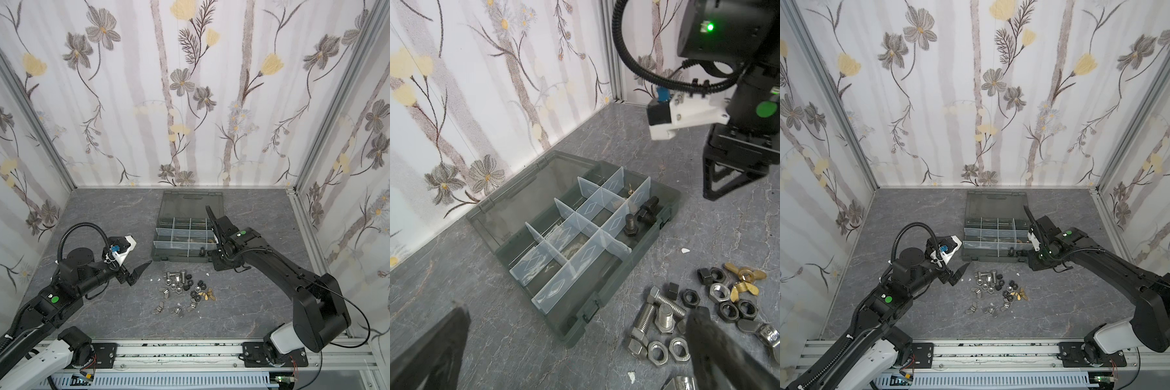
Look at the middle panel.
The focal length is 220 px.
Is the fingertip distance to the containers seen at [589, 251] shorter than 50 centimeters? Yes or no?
yes

